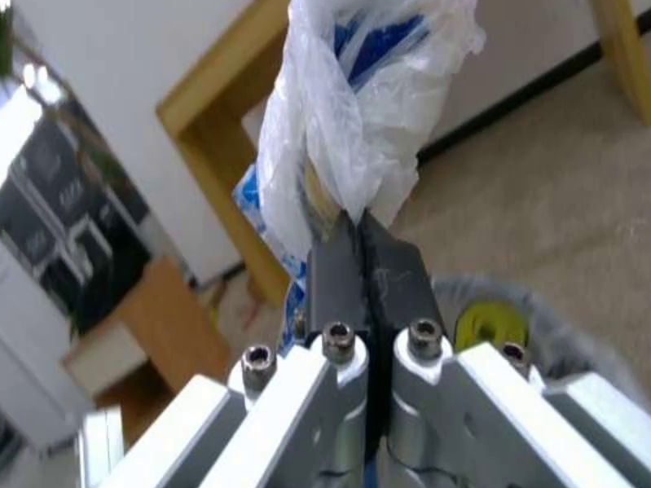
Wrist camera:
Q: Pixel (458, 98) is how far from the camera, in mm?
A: 1544 millimetres
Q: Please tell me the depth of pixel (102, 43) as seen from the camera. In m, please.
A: 1.867 metres
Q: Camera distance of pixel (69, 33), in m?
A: 1.902 metres
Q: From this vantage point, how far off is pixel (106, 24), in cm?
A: 181.4 centimetres
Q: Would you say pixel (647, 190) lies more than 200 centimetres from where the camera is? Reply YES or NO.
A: NO
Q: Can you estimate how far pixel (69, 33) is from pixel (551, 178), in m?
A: 2.123 metres
